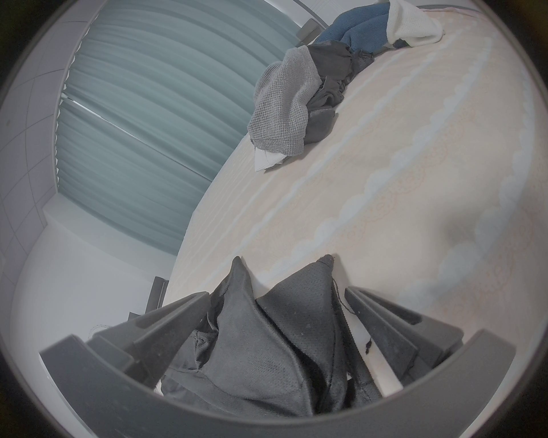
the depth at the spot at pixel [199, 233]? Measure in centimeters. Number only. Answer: 58.4
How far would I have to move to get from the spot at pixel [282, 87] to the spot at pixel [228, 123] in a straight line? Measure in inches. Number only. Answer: 48.8
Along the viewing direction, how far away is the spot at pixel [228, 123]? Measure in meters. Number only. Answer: 1.117
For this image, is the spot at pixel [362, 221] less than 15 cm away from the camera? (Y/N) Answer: Y.
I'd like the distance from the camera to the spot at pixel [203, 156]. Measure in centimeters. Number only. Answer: 127.8
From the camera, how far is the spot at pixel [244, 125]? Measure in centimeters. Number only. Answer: 115.0
